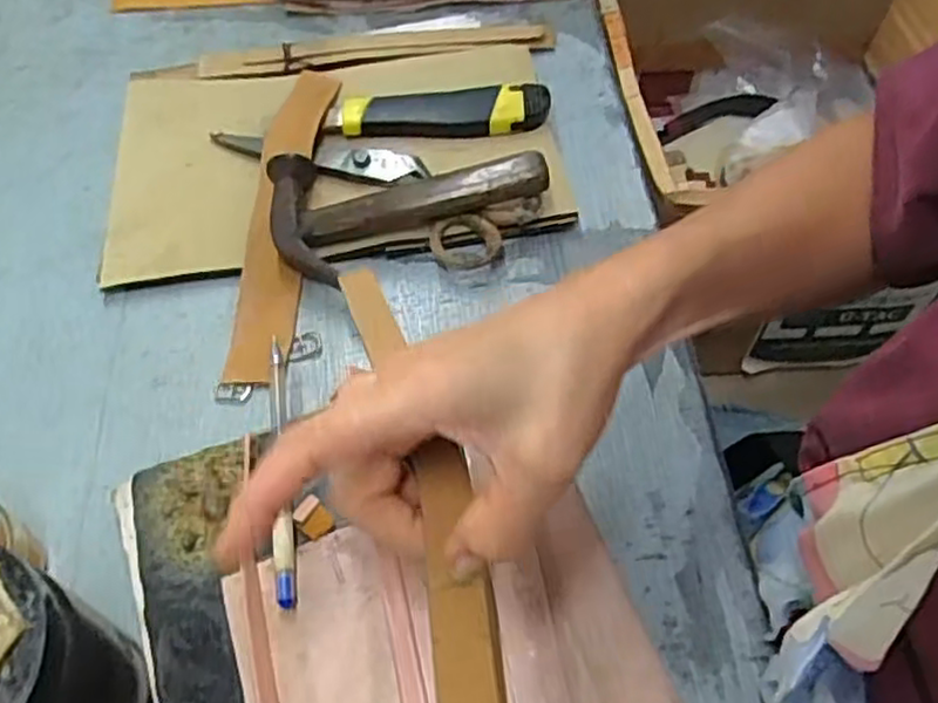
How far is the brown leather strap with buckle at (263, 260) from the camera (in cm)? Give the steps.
Opposite edges: (309, 71), (252, 385)
Real size across the line of sight ≈ 20.7 cm
Size in the image = √((309 − 252)² + (385 − 71)²) = 319 px
Focal length ≈ 810 px
Depth = focal length × real size / size in the image = 810 × 20.7 / 319 = 52.6 cm
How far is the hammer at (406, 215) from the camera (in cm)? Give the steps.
Opposite edges: (273, 190), (547, 188)
Real size across the line of sight ≈ 17.3 cm
Size in the image = √((547 − 273)² + (190 − 188)²) = 274 px
Depth = focal length × real size / size in the image = 810 × 17.3 / 274 = 51.1 cm
